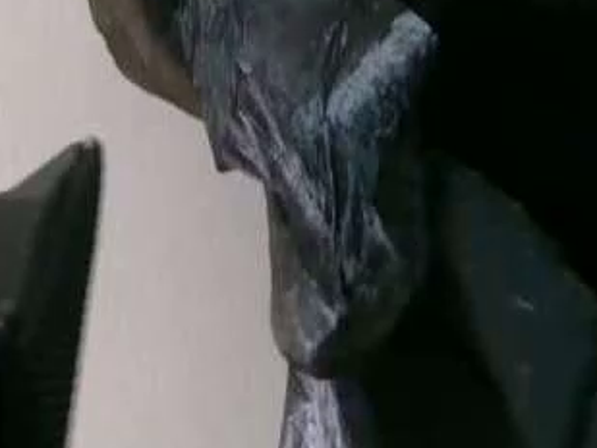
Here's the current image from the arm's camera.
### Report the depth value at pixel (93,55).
About 8.0 in from the camera.

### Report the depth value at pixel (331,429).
About 5.9 in from the camera.

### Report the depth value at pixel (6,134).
About 9.1 in from the camera.

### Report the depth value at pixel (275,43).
About 4.6 in from the camera.

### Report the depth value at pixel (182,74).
About 5.6 in from the camera.

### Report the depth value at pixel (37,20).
About 8.0 in from the camera.

